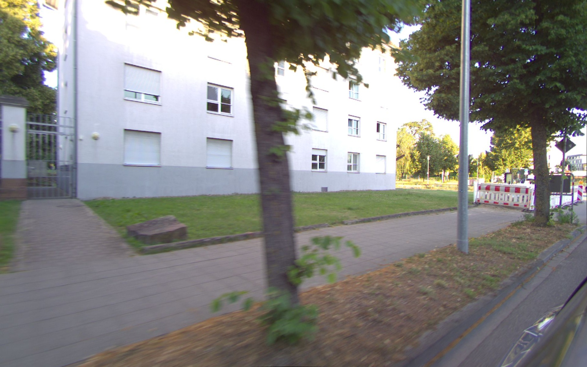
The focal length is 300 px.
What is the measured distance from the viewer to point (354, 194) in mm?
17680

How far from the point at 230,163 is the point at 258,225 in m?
9.50

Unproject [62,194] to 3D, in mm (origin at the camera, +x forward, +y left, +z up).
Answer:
(13559, 10163, -643)

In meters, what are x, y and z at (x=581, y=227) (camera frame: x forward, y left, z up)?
(9.22, -8.86, -1.37)

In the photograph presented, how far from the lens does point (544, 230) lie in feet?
26.8

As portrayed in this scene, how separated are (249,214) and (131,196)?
6.74 meters

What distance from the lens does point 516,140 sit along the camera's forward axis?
3947 centimetres

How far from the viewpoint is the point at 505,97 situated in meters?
8.90

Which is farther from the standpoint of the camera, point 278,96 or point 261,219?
point 261,219

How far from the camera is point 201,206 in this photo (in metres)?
10.6

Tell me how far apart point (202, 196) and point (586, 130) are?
13419 mm

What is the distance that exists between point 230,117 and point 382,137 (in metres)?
14.7

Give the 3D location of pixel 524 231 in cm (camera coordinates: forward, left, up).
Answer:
(824, -638, -133)

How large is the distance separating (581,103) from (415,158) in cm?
5546

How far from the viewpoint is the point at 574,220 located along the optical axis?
1025 centimetres

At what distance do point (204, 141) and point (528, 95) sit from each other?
1286 centimetres

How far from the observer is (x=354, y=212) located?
10.4 metres

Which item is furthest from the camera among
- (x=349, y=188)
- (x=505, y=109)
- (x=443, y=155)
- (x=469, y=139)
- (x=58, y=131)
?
(x=443, y=155)

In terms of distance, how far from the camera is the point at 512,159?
39.5 metres

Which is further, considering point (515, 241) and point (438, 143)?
point (438, 143)

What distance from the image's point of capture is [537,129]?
890cm

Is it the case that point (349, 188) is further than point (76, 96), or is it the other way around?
point (349, 188)

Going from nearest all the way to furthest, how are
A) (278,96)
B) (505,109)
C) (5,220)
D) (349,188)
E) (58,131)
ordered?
1. (278,96)
2. (5,220)
3. (505,109)
4. (58,131)
5. (349,188)
